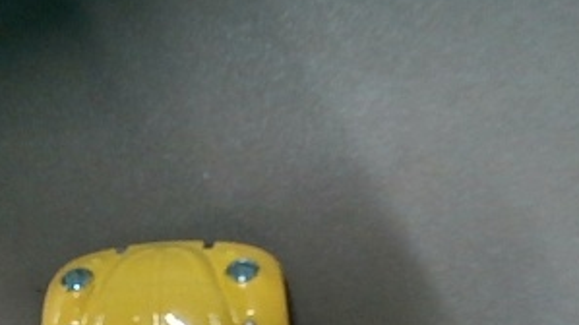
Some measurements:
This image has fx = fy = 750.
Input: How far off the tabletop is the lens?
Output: 14.7 centimeters.
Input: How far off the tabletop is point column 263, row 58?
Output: 0.0 centimeters.
